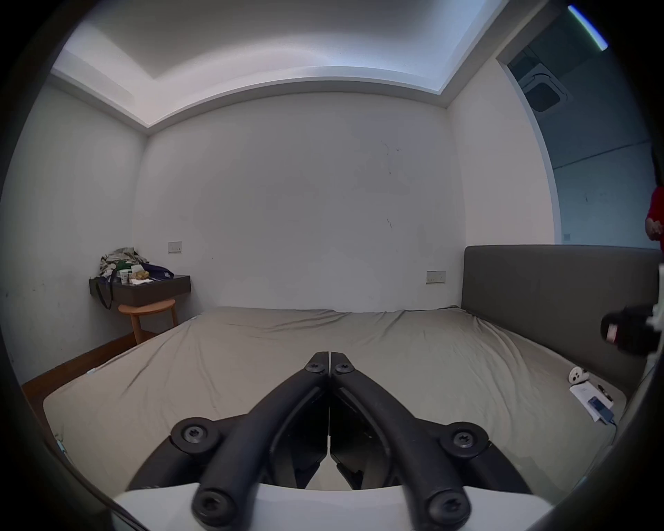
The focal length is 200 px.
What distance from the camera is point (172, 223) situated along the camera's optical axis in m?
1.366

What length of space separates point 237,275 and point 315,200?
0.815 metres

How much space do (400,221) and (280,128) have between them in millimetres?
1218

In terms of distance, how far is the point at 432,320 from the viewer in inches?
45.91

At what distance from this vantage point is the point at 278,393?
0.218 ft

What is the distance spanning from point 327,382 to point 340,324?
3.672 feet

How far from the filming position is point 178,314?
1.426 meters

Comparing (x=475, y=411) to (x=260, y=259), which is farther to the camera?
(x=260, y=259)

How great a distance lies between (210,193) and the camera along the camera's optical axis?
1.352 m

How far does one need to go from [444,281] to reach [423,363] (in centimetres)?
92.4

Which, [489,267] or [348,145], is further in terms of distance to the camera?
[348,145]

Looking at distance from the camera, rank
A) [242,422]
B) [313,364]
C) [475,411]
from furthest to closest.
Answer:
1. [475,411]
2. [313,364]
3. [242,422]

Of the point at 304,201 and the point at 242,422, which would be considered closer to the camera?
the point at 242,422

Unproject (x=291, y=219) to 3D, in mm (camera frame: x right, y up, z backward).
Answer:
(-293, 344, -1372)

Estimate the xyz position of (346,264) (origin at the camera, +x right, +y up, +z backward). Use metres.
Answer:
(0.101, 0.017, -1.394)

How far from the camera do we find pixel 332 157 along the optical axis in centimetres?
133.7

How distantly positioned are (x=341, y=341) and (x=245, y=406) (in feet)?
1.865

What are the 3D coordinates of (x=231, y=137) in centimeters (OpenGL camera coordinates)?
(-87.2, 111.5, -131.4)

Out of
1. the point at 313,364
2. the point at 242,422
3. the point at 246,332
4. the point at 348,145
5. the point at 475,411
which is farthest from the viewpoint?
the point at 348,145

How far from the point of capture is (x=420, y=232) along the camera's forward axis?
1.375 meters

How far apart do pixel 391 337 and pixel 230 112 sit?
2214mm

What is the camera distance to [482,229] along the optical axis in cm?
115.9

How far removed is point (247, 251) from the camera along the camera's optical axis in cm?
138.8
